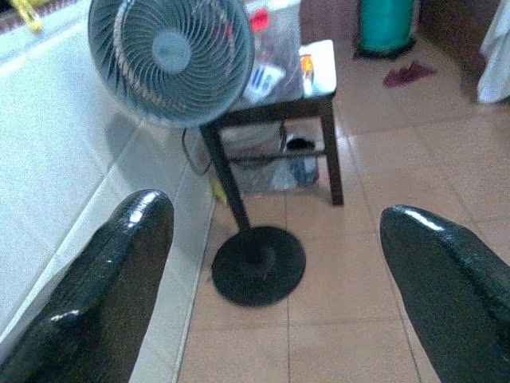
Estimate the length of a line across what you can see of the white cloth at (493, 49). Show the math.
Real size ≈ 30.8 cm
Opposite edges: (493, 18), (493, 101)
Size in pixels = 101 - 18 = 83 px
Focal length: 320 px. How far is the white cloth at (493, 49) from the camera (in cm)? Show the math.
Depth = focal length × real size / size in pixels = 320 × 30.8 / 83 = 118.7 cm
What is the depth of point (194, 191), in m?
1.018
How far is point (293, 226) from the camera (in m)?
1.060
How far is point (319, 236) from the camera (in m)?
1.008
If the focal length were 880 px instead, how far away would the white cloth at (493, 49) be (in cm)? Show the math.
Depth = focal length × real size / size in pixels = 880 × 30.8 / 83 = 326.6 cm
